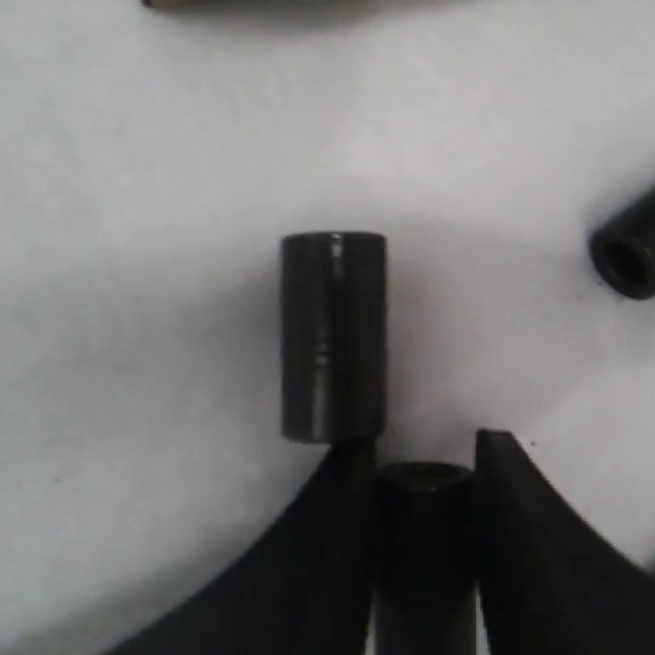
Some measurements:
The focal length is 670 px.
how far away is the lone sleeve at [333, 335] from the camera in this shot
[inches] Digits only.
4.1
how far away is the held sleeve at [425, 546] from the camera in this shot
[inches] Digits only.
4.1
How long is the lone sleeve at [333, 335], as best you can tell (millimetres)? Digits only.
33
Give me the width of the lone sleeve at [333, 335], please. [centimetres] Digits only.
1.7
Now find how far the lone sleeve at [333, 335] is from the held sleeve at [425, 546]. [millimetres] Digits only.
35
